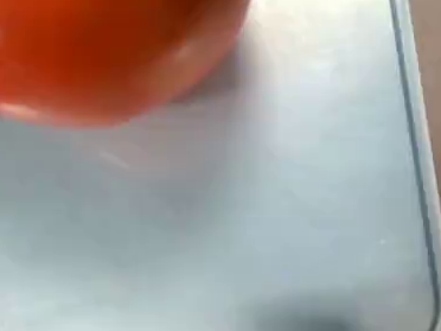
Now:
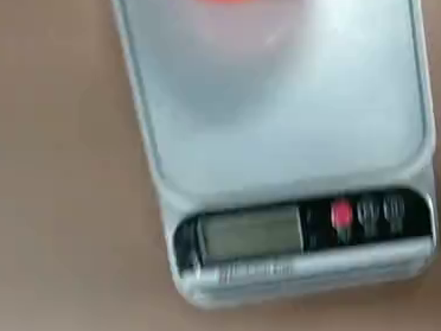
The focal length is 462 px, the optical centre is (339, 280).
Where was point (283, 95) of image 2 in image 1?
[211, 256]
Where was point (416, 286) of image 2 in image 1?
out of view
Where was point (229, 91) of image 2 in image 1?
[123, 253]
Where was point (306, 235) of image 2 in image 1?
out of view
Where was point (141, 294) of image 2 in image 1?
out of view
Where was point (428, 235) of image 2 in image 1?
out of view
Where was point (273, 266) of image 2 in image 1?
out of view
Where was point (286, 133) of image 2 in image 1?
[215, 315]
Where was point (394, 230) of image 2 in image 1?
out of view
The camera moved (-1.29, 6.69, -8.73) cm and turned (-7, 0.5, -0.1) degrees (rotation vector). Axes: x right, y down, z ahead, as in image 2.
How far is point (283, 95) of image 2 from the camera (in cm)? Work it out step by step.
Same point in image 1: (211, 256)
Lens distortion: small
With the camera's turn undone = (211, 256) rotated by (7, -0.5, 0.1) degrees = (205, 198)
Parallax in y = 198 - 95 = 103 px
Pixels from centre = 198 - 280 = -82 px
Depth = (focal length × move down - pixels from centre × move ahead) / parallax = (462 × 6.69 - (-82) × (-8.73)) / 103 = (3090.78 - 715.86) / 103 = 2374.92 / 103 = 23.1 cm
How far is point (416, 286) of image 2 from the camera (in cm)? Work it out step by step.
Same point in image 1: out of view, so can't triangulate
Estimated depth ≈ 28.6 cm
